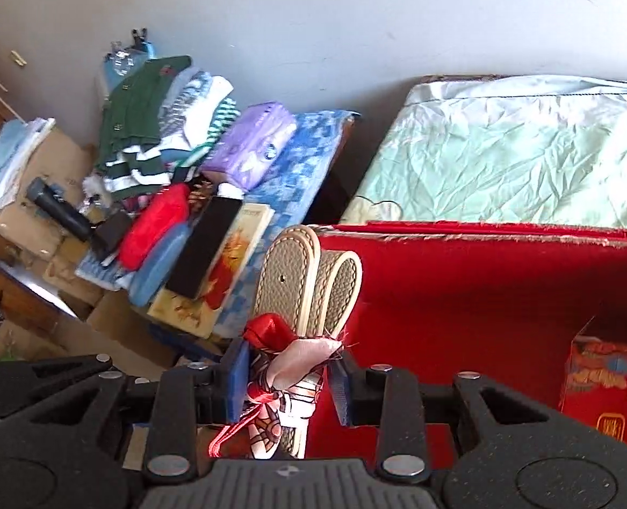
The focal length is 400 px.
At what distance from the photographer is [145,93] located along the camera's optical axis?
63.3cm

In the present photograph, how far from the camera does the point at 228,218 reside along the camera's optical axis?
0.584 meters

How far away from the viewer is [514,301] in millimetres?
293

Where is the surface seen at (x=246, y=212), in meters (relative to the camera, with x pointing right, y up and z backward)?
(-0.098, 0.062, -0.584)

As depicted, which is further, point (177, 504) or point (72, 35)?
point (72, 35)

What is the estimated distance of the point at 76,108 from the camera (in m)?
1.313

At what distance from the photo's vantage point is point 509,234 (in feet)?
0.759

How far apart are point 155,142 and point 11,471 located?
2.187 feet

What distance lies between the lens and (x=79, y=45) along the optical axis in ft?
3.056

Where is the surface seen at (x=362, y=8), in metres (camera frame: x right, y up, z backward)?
(0.081, 0.378, -0.531)

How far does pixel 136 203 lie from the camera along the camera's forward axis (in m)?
0.711

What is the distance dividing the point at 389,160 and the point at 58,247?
41.39 inches

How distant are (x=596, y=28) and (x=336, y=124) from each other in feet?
1.430

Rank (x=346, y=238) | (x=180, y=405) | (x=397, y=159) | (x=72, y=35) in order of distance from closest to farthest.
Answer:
(x=180, y=405) < (x=346, y=238) < (x=397, y=159) < (x=72, y=35)

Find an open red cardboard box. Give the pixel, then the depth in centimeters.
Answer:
[477, 288], 29.8 centimeters

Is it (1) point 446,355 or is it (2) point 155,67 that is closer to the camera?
(1) point 446,355

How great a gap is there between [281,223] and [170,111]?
0.296 metres

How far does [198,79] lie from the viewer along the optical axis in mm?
681
